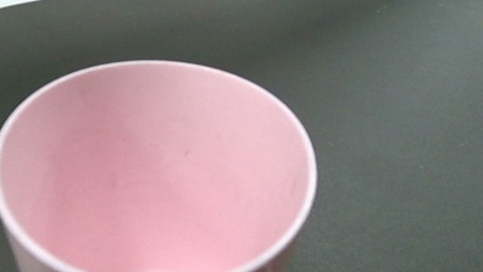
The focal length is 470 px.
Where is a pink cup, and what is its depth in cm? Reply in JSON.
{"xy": [155, 182], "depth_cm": 14.4}
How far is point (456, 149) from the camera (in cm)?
28.2
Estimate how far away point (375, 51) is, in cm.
40.0
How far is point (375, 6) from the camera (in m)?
0.509
